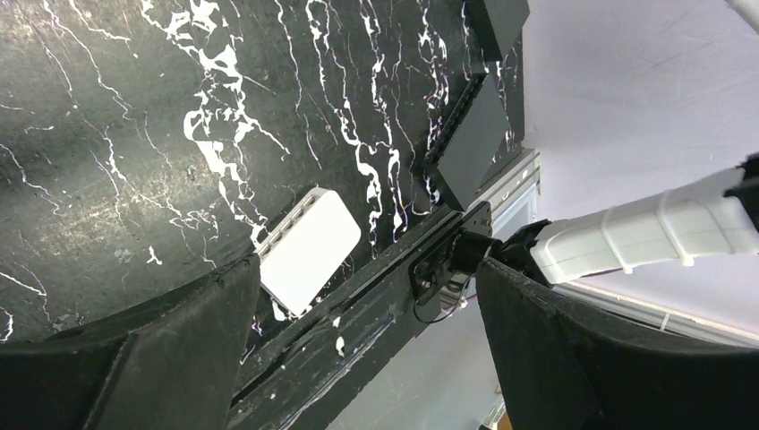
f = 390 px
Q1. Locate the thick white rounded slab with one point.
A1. column 309, row 251

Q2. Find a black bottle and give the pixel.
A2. There isn't a black bottle in this view.

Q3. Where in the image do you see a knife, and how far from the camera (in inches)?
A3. No knife in view, so I can't say.

